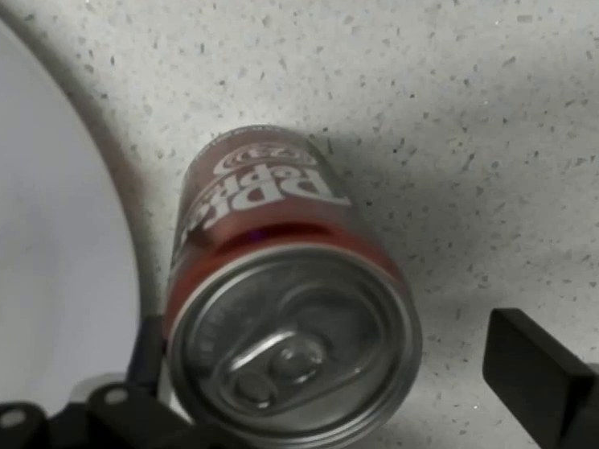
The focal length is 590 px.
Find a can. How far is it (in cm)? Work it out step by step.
Location: (293, 325)
Edge pixels: (168, 368), (371, 231)
Size in pixels = sqrt((371 - 168)**2 + (368 - 231)**2) = 245 px
True size ~ 5.2 cm
Depth = focal length * true size / size in pixels = 590 * 5.2 / 245 = 12.5 cm
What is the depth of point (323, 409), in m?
0.133
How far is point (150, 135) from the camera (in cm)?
20.7
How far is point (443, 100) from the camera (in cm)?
20.4
